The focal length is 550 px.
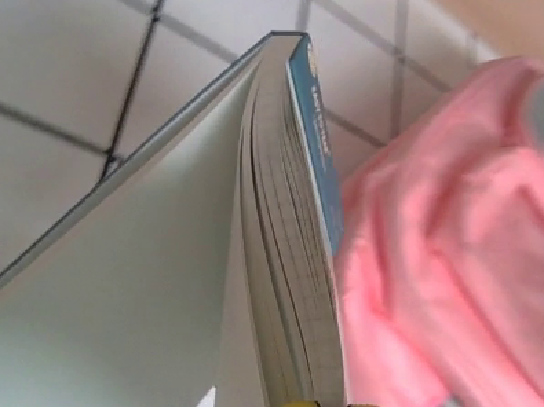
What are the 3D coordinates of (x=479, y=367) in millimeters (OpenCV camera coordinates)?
(98, 78, 245)

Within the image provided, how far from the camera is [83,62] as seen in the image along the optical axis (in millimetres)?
300

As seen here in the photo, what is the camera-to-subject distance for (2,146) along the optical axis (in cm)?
26.2

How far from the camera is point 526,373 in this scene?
247 mm

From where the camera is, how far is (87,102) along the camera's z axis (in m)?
0.293

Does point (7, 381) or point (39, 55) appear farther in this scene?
point (39, 55)

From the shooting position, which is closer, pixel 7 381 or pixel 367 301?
pixel 7 381

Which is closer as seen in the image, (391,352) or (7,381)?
(7,381)

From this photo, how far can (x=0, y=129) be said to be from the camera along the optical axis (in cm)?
26.4

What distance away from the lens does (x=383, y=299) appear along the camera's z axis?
25.4cm

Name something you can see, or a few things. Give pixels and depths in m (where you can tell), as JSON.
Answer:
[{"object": "pink backpack", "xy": [529, 275], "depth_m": 0.277}, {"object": "thin book", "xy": [157, 316]}]

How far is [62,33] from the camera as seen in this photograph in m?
0.298

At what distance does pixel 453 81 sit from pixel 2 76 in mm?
384

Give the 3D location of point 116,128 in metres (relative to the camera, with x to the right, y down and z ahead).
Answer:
(-0.081, -0.039, 0.297)

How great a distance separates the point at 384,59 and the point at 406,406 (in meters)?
0.298

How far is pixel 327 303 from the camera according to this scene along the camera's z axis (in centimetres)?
9.6

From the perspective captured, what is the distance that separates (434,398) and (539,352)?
0.185 feet

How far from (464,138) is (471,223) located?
76 mm
